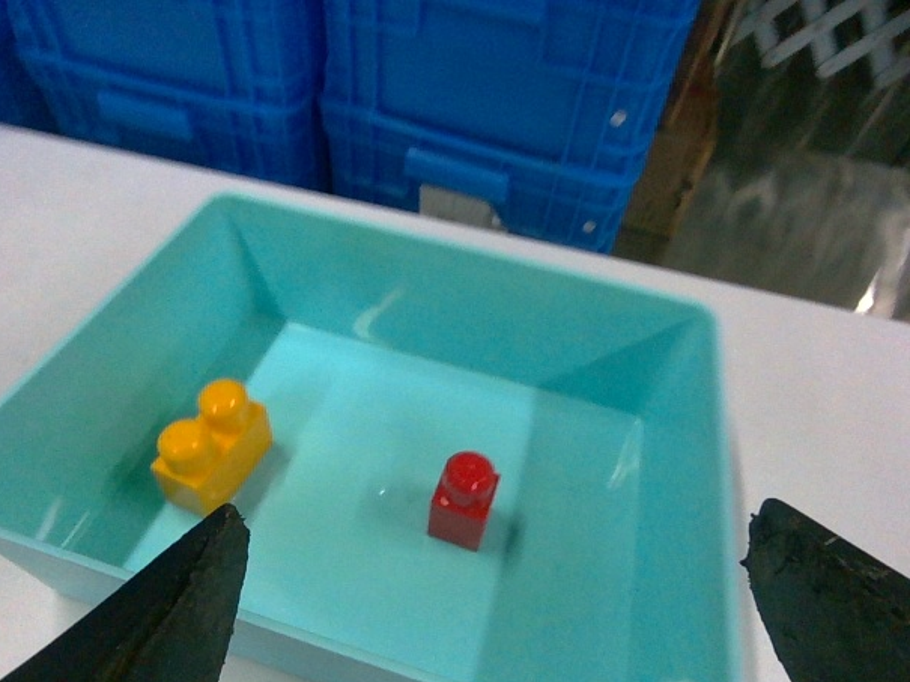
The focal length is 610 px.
The remaining forward travel before the fingers are even with the yellow brick at (211,441) is 0.172 m.
The remaining forward travel before the fingers are even with the red block at (462,497) is 0.158 m.
Laterally, the yellow brick at (211,441) lies away from the gripper tips by 0.126 m left.
